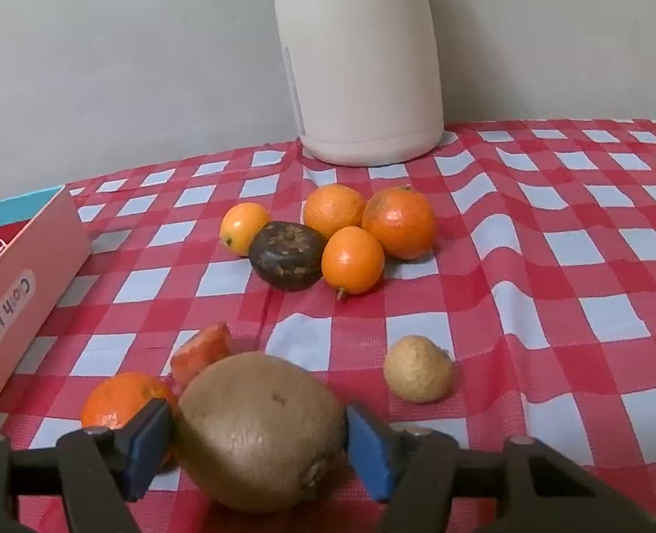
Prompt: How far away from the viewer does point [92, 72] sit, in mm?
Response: Around 465 mm.

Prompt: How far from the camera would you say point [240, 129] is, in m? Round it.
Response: The camera is 0.50 m from point [240, 129].

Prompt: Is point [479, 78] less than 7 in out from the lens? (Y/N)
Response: N

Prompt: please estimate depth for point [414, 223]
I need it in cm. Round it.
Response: It's about 24 cm away.

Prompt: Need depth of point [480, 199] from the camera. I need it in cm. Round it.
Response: Estimated at 29 cm.

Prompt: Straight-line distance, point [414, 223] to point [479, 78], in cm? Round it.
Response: Just about 30 cm.

